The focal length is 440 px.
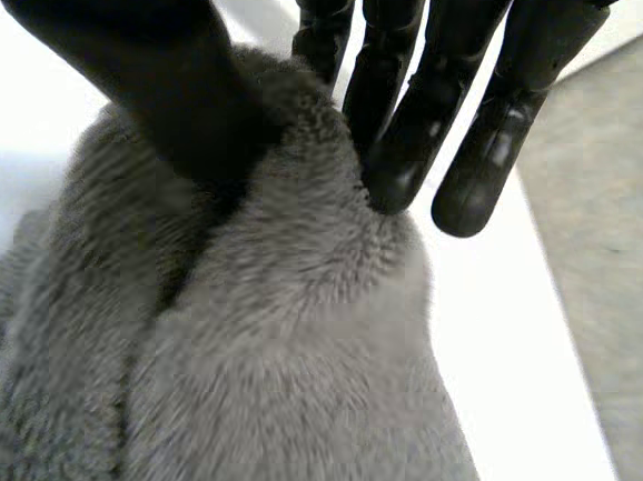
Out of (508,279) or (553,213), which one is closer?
(508,279)

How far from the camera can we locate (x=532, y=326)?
1.772ft

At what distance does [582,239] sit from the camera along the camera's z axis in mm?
703

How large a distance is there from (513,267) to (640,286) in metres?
0.22

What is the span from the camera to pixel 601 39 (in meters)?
0.75

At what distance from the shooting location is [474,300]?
43.6cm

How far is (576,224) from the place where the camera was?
71.8 centimetres

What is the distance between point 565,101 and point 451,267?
1.932 feet

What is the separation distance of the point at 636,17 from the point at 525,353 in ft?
2.07

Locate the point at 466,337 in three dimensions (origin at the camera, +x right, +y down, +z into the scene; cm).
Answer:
(13.1, 8.7, 39.4)

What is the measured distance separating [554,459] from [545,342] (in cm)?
15.5

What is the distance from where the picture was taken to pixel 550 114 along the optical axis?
824 mm

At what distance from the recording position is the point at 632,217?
0.66 meters

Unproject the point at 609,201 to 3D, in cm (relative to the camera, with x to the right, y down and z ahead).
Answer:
(46.5, -6.3, 69.3)

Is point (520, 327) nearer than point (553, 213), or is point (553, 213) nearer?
point (520, 327)

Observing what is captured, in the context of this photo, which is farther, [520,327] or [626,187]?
[626,187]

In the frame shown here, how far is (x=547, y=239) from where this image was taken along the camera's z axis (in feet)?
2.44

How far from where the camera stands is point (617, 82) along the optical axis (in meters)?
0.75

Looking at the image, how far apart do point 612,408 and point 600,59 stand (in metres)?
0.61

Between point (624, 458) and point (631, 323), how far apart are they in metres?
0.18

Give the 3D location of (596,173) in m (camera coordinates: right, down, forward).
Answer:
(0.465, -0.113, 0.723)
